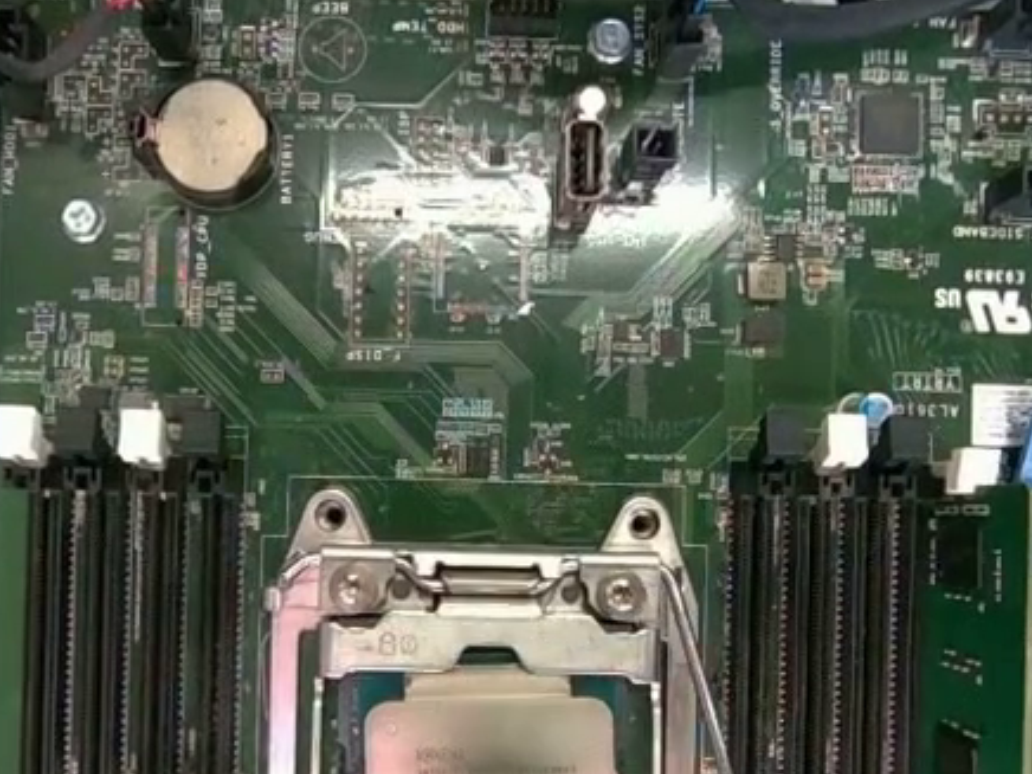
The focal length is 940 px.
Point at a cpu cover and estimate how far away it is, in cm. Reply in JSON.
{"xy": [476, 630], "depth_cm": 16.2}
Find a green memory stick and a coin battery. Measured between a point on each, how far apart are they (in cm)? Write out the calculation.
Green memory stick: pixel (985, 732), depth ≈ 14.5 cm
Coin battery: pixel (211, 138), depth ≈ 16.3 cm
Gap in the image plane ≈ 15.9 cm
Depth gap = 16.3 − 14.5 = 1.8 cm
Distance = √(gap in the image plane² + depth gap²) = √(15.9² + 1.8²) = 16.0 cm
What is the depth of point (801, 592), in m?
0.165
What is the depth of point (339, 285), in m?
0.169
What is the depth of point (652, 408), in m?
0.169
